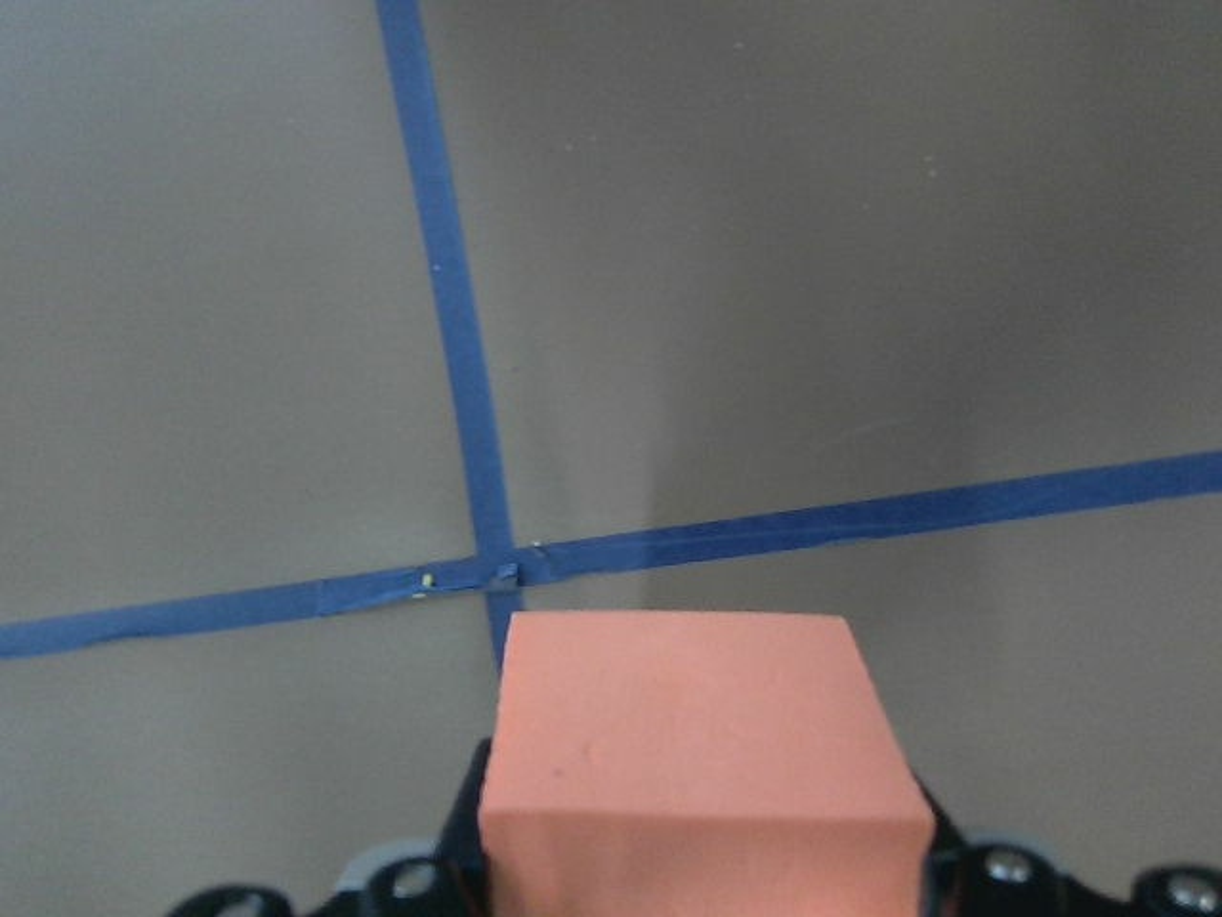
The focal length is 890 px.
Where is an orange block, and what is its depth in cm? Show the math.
Pixel: (694, 763)
Endpoints: (489, 764), (904, 764)
Apparent span = 904 − 489 = 415 px
Physical span ≈ 5.8 cm
Depth = focal length × physical span / apparent span = 890 × 5.8 / 415 = 12.4 cm
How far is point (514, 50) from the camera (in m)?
0.210
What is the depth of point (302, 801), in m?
0.238
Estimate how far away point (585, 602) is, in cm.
22.5
